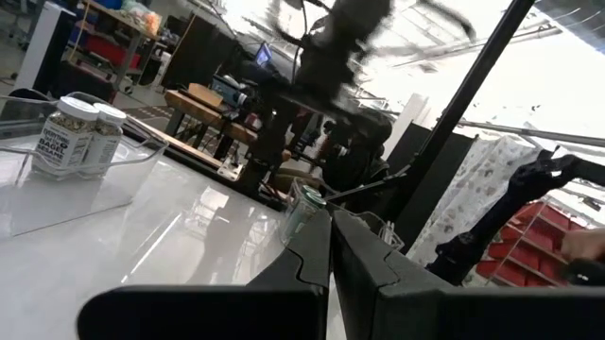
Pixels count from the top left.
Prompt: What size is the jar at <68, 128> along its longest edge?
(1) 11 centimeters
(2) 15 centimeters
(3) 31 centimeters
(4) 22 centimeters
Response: 1

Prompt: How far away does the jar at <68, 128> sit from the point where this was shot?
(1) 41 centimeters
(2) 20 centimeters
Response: 1

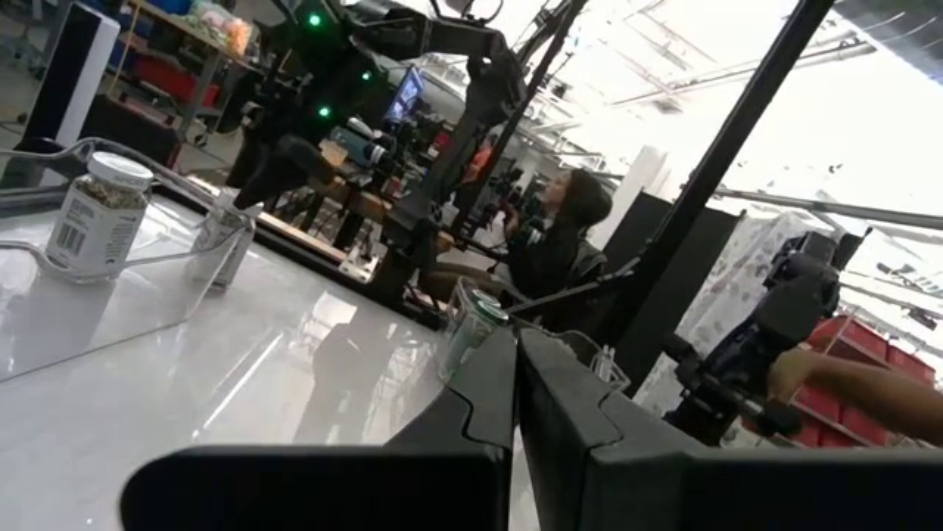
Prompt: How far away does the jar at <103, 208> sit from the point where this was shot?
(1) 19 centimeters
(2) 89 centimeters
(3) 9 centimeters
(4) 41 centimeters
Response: 4

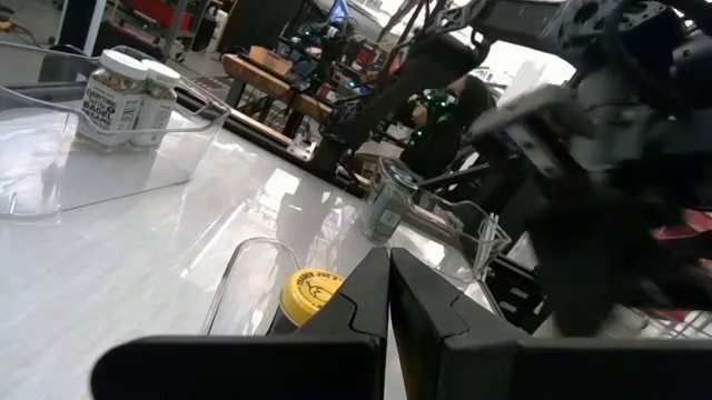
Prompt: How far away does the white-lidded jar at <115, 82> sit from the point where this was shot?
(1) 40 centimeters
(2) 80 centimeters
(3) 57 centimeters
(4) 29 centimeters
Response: 1

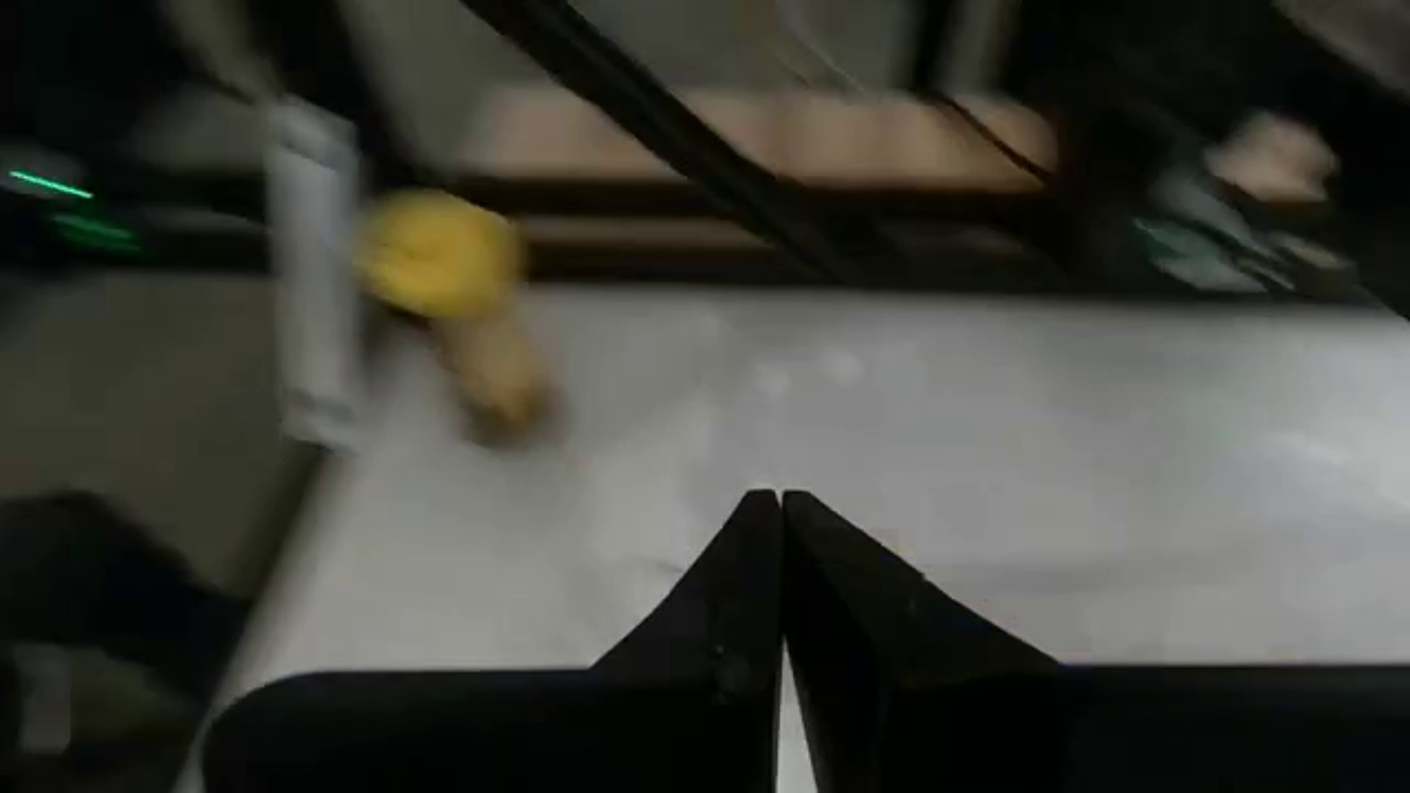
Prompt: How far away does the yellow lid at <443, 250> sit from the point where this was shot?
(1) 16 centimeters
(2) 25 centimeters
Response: 2

